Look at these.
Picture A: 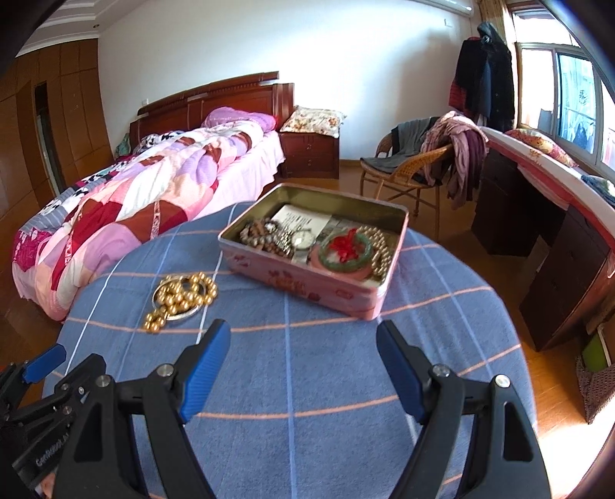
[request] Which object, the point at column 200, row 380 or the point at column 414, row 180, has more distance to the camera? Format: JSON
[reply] {"result": "point at column 414, row 180"}
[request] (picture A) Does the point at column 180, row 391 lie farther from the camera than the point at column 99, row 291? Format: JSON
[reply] {"result": false}
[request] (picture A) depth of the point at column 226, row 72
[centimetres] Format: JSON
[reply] {"result_cm": 175.5}
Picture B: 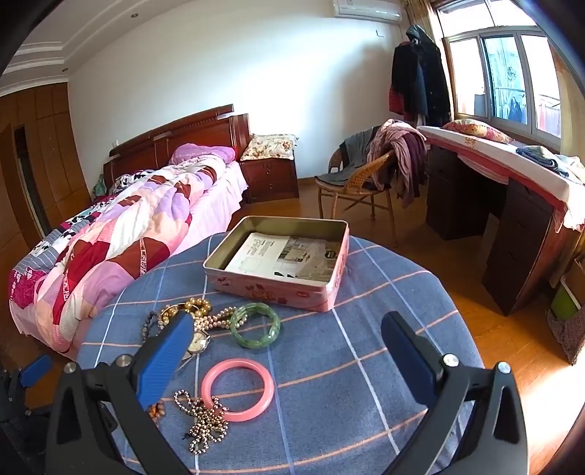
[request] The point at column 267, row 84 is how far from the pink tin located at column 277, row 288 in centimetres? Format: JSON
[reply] {"result_cm": 243.2}
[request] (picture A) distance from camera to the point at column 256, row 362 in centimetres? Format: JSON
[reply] {"result_cm": 19.5}
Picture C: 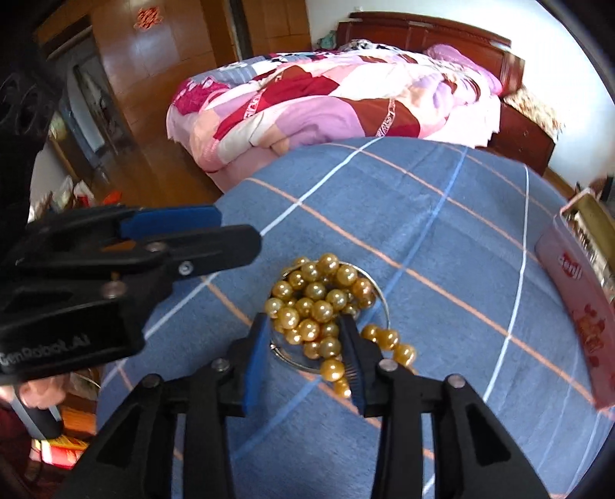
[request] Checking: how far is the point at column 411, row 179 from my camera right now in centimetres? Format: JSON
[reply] {"result_cm": 18.1}
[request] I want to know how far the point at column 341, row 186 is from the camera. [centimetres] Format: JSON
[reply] {"result_cm": 18.2}
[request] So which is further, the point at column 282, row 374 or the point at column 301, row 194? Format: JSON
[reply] {"result": "point at column 301, row 194"}
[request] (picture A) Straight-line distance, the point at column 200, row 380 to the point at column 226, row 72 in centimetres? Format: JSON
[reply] {"result_cm": 271.9}
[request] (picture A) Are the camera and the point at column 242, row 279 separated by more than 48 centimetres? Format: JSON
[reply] {"result": false}
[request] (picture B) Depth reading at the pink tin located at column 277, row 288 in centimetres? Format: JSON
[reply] {"result_cm": 28.4}
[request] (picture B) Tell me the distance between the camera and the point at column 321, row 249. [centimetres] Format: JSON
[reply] {"result_cm": 38.2}
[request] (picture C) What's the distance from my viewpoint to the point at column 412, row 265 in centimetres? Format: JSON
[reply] {"result_cm": 14.2}
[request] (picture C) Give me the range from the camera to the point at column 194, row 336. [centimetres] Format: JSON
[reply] {"result_cm": 12.4}
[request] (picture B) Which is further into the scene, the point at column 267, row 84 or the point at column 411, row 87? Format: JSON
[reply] {"result": "point at column 267, row 84"}
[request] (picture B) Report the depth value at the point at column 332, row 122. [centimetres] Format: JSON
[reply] {"result_cm": 214.3}
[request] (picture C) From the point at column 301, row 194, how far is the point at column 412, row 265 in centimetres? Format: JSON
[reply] {"result_cm": 9.9}
